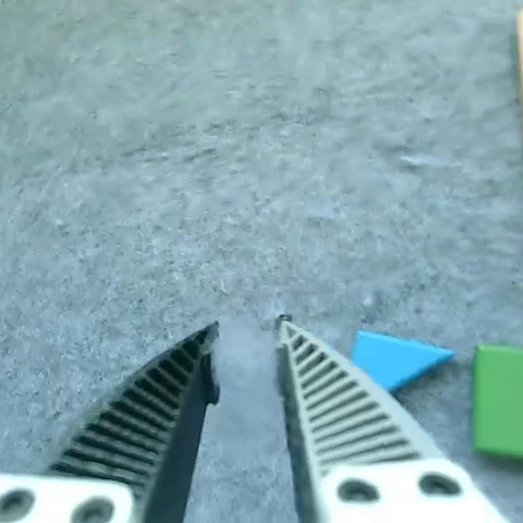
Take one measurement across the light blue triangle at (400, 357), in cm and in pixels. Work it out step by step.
Real size ≈ 1.8 cm
Edges: (395, 389), (404, 338)
Size in pixels = √((404 - 395)² + (389 - 338)²) = 52 px
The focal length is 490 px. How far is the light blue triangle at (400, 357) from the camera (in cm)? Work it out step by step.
Distance = focal length · real size / size in pixels = 490 · 1.8 / 52 = 17.0 cm
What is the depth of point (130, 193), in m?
0.254
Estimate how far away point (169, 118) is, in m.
0.258
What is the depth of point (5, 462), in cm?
23.6
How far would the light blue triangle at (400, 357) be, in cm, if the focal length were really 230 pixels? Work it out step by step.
Distance = focal length · real size / size in pixels = 230 · 1.8 / 52 = 8.0 cm
